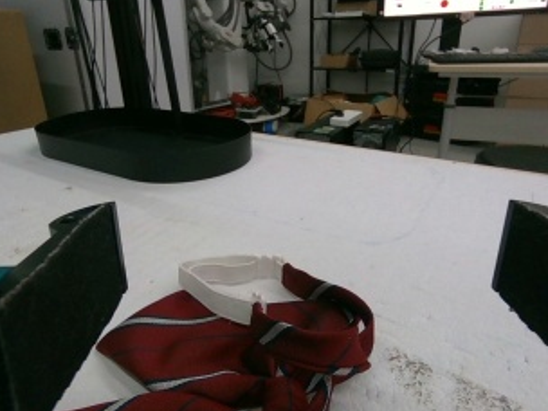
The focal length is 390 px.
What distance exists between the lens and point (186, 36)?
103.34 inches

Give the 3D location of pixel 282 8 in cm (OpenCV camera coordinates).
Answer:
(7.0, -173.7, 341.8)

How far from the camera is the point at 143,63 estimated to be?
142.6 cm

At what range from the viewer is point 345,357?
0.444 feet

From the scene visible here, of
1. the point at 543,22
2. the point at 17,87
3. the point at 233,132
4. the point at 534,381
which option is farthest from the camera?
the point at 543,22

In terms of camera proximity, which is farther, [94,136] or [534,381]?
[94,136]

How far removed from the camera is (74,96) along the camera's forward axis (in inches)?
86.94

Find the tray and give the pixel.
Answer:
[146,143]

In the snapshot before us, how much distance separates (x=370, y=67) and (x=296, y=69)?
2.634 feet

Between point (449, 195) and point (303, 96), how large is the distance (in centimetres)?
346.6

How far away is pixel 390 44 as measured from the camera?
10.538ft

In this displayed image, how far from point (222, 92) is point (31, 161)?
2940mm

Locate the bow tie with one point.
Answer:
(246, 345)

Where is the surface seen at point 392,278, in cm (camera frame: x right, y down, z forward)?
(6.8, 4.2, 22.7)

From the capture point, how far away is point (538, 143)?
1.710m

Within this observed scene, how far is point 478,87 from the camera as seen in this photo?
2311 millimetres

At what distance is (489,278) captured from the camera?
0.739 feet

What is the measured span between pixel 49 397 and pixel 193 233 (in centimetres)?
21.8

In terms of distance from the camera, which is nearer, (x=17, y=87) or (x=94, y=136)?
(x=94, y=136)
